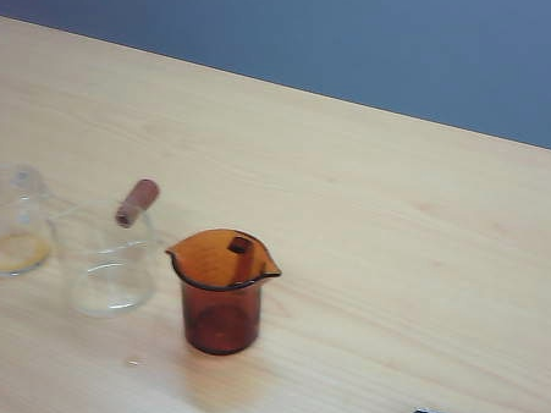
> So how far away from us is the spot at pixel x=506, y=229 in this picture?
49.1cm
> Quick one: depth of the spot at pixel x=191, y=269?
34.6cm
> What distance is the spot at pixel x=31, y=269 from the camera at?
41.4cm
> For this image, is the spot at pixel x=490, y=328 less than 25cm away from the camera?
No
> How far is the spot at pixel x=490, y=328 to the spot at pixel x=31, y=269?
33.4cm
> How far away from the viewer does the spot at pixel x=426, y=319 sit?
39.0cm
